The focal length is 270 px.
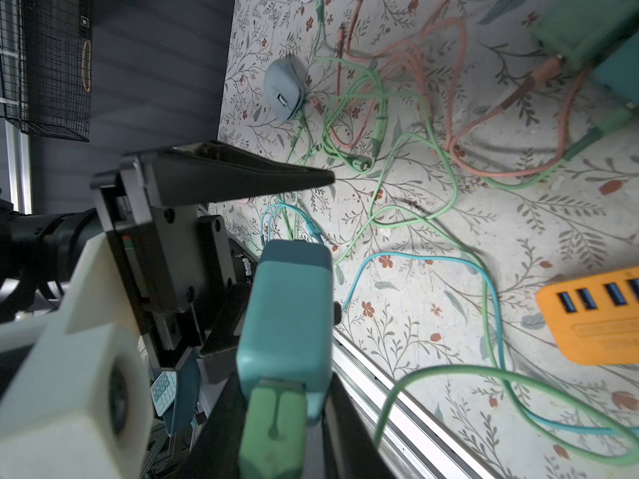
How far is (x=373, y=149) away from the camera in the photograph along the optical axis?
1.074ft

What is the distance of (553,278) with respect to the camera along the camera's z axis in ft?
0.746

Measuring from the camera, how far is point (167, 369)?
5.15 inches

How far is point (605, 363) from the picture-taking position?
19.0cm

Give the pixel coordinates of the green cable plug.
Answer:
[272, 427]

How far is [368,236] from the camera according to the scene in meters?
0.343

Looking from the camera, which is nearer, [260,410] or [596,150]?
[260,410]

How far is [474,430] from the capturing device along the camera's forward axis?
0.268m

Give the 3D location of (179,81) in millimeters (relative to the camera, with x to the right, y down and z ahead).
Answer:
(-334, -350, 595)

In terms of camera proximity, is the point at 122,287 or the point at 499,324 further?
the point at 499,324

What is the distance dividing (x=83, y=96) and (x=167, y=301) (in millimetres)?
619

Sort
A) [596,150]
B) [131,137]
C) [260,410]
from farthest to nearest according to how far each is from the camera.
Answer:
[131,137]
[596,150]
[260,410]

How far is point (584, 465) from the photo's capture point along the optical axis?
220mm

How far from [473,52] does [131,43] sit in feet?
2.070

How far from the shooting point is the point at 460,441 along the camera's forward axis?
10.86 inches

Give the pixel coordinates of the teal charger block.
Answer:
[285,315]

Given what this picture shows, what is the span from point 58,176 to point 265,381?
0.714 m

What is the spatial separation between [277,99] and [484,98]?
0.291m

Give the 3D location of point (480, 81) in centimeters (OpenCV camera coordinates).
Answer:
(14.1, -13.1, 25.6)
